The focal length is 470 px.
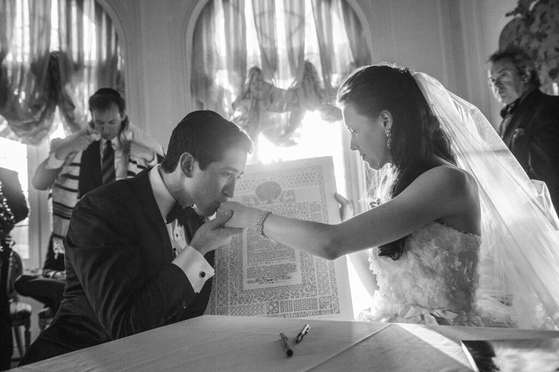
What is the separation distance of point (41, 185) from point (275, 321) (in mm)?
3711

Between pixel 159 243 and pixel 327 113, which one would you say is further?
pixel 327 113

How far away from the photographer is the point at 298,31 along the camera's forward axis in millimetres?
5039

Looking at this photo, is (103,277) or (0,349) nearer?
(103,277)

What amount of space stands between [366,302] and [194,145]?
1.61m

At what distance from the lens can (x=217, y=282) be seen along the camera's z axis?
175 centimetres

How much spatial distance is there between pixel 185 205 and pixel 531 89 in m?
2.93

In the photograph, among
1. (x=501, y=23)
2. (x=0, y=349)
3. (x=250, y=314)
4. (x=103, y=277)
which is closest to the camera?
(x=103, y=277)

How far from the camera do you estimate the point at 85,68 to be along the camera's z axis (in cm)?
497

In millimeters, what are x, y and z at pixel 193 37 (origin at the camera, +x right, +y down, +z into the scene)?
(-927, -1601, 5086)

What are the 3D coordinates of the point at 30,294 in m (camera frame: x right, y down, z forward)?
(-1.95, 0.85, 3.70)

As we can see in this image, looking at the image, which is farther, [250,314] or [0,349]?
[0,349]

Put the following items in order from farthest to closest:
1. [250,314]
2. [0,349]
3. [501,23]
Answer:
[501,23]
[0,349]
[250,314]

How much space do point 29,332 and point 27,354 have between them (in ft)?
10.4

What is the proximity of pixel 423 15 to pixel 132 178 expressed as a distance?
14.2 ft

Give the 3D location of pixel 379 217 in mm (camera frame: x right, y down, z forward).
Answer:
(324, 102, 1526)

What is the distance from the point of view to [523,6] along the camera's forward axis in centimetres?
396

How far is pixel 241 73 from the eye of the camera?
4.97 metres

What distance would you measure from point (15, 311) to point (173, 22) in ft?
10.4

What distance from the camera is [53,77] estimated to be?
4.94 meters

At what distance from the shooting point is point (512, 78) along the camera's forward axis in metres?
3.72

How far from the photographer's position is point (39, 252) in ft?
16.0

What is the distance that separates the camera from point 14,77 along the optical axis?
4.84 m
